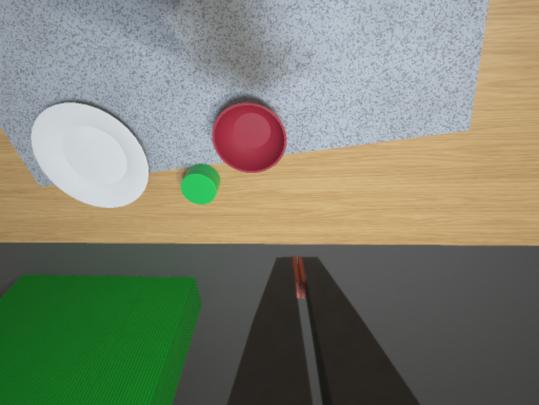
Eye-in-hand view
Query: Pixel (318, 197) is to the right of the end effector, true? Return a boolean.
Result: true
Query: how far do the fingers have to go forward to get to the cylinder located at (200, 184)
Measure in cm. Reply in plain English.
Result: The forward offset of the cylinder located at (200, 184) from the gripper's fingertips along the tool axis is 30.8 cm.
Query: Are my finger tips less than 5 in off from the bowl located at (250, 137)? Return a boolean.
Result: false
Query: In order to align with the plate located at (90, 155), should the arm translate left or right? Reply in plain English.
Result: To line up with the plate located at (90, 155), the gripper must shift left.
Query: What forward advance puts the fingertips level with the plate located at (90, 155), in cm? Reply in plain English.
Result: Measured along the approach axis, the fingertips are short of the plate located at (90, 155) by 34.0 cm.
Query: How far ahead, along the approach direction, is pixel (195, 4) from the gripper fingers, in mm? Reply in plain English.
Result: Along where the gripper points, the separation between its tips and pixel (195, 4) is 279 mm.
